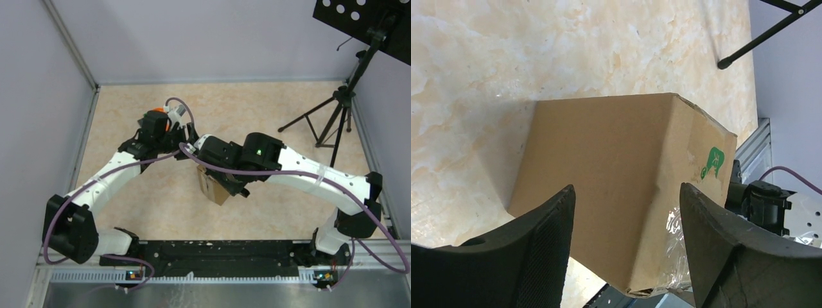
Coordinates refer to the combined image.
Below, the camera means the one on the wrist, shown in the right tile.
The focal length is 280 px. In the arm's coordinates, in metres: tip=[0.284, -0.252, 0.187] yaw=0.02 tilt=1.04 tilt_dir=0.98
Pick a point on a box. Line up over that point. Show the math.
Box: pixel (622, 166)
Spot straight below the gripper: (506, 162)
Offset right in the picture ~ 0.012 m
Offset up in the picture ~ 0.010 m
Picture right, in the arm's axes = (cos(yaw), sin(yaw)) = (cos(0.02), sin(0.02)) = (1.000, 0.020)
Picture up, in the arm's axes = (-sin(yaw), cos(yaw)) = (-0.020, 1.000)
Move = offset right * picture right + offset up * picture up = 0.012 * (1.000, 0.020) + 0.010 * (-0.020, 1.000) = (0.012, 0.010) m
Target = tip + move = (0.284, -0.252) + (0.012, 0.010) = (0.296, -0.242) m
Distance to move = sqrt(0.012**2 + 0.010**2) = 0.016 m
Lined up already (within 0.02 m)? 0.016 < 0.02, so yes
